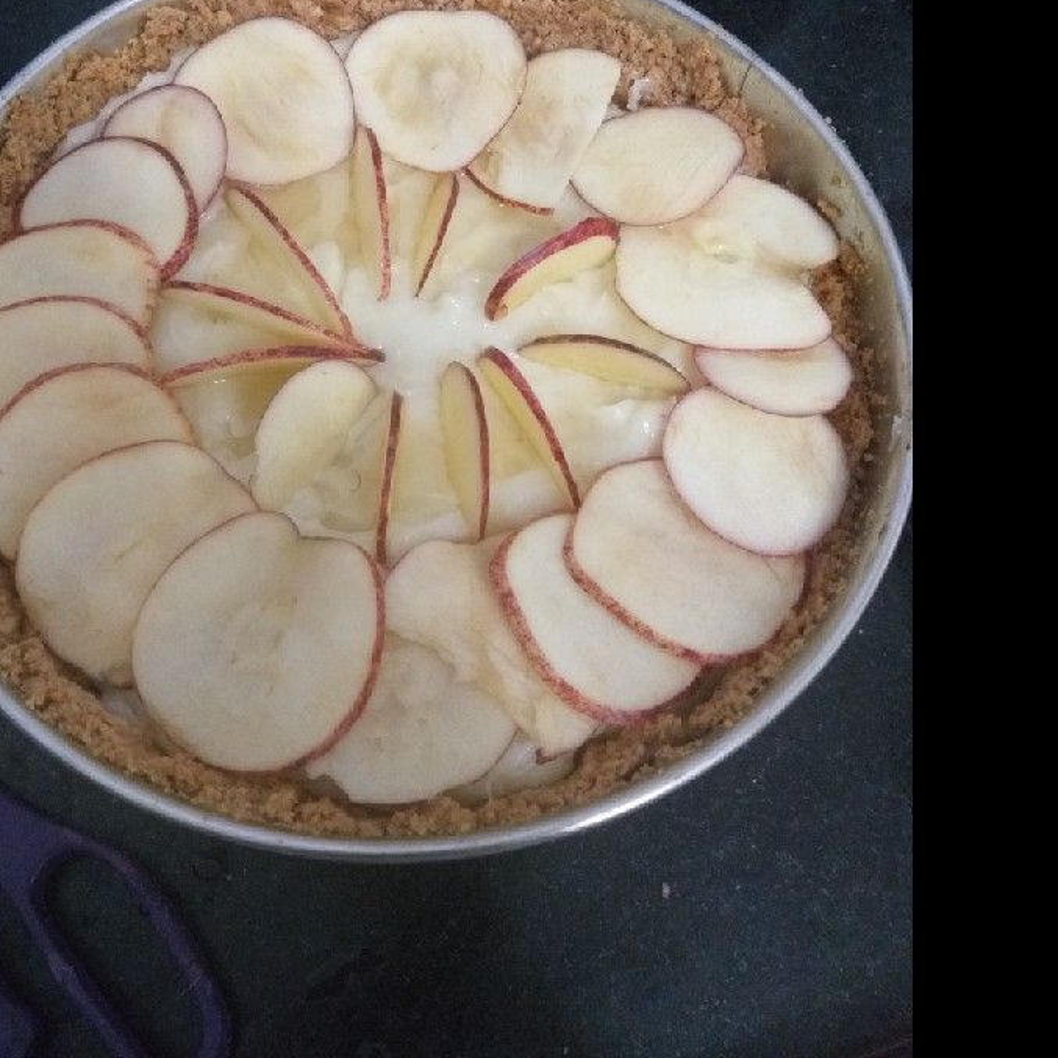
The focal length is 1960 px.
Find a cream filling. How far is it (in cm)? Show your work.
Pixel: (419, 374)
Edges: (169, 67), (569, 761)
Span in the image = √((569 - 169)² + (761 - 67)²) = 801 px
True span ≈ 21.8 cm
Distance from the camera = focal length · true span / span in the image = 1960 · 21.8 / 801 = 53.3 cm
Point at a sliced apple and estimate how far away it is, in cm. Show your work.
Pixel: (261, 644)
Edges: (180, 741), (343, 541)
Span in the image = √((343 - 180)² + (741 - 541)²) = 258 px
True span ≈ 6.4 cm
Distance from the camera = focal length · true span / span in the image = 1960 · 6.4 / 258 = 48.6 cm
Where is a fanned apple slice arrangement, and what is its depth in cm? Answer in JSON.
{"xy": [400, 405], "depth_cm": 52.1}
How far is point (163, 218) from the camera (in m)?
0.525
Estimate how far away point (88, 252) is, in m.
0.517
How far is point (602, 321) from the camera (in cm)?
54.3
